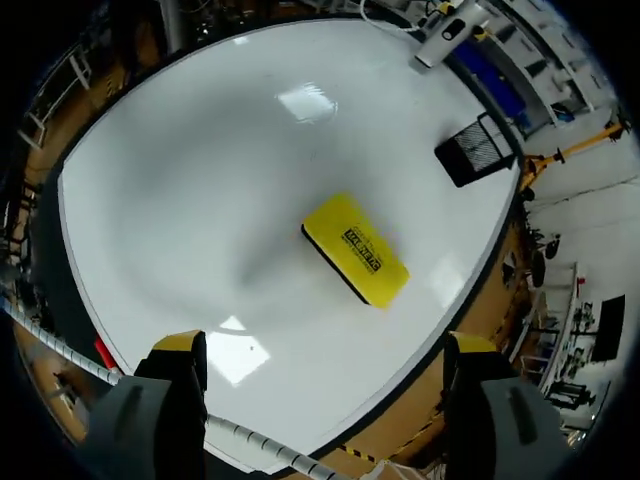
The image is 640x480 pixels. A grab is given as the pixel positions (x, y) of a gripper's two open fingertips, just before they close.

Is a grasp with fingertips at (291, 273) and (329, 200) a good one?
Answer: No

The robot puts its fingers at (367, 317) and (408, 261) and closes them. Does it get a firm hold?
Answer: No

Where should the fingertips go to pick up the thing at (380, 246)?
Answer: [[325, 288], [384, 229]]

